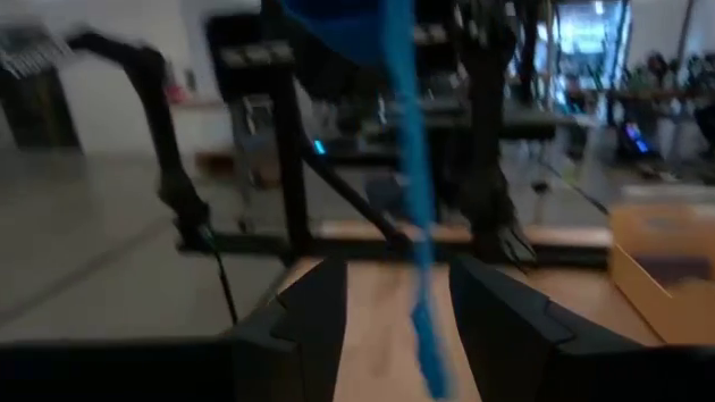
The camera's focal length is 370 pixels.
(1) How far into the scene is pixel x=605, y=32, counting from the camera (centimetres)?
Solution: about 423.9 centimetres
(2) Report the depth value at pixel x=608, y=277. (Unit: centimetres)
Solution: about 60.7 centimetres
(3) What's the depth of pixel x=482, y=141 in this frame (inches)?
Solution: about 23.8 inches
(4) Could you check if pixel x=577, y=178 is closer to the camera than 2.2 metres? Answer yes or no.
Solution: no
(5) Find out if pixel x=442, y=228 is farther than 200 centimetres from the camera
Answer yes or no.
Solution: no
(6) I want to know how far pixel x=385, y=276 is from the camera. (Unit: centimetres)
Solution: about 65.4 centimetres
